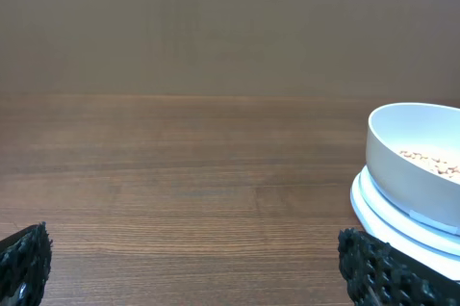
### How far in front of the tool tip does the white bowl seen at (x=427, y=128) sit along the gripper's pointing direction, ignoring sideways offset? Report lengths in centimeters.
Something like 25.8 cm.

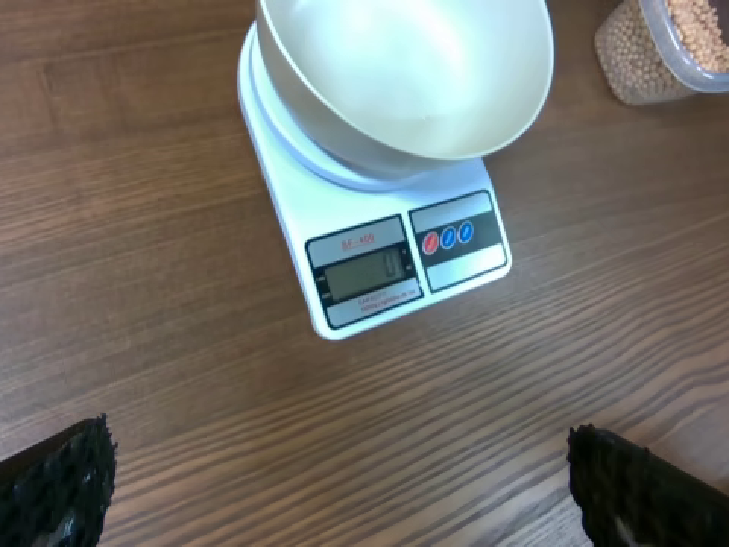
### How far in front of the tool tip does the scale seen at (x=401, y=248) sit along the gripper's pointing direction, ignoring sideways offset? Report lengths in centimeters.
Something like 21.7 cm.

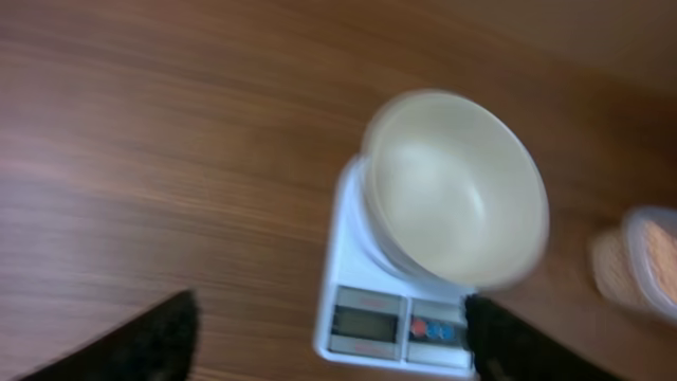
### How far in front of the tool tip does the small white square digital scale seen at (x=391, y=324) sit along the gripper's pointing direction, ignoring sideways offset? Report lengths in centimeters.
Something like 15.3 cm.

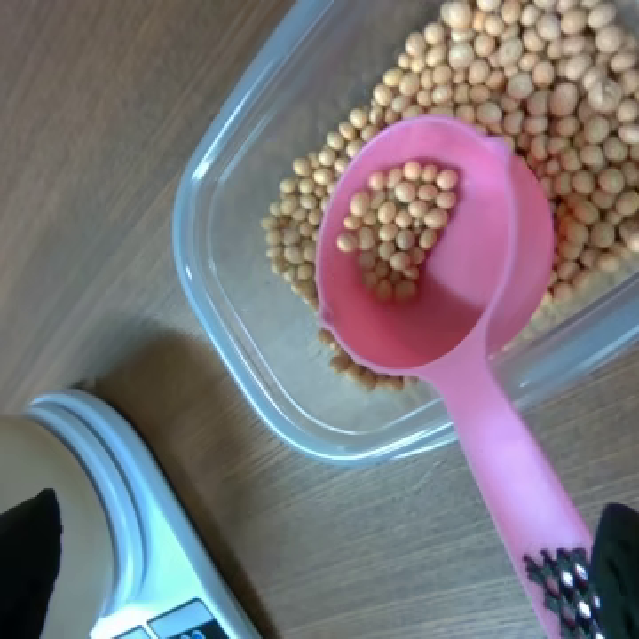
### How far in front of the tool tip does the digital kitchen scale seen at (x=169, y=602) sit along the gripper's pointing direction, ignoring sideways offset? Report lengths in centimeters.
Something like 16.5 cm.

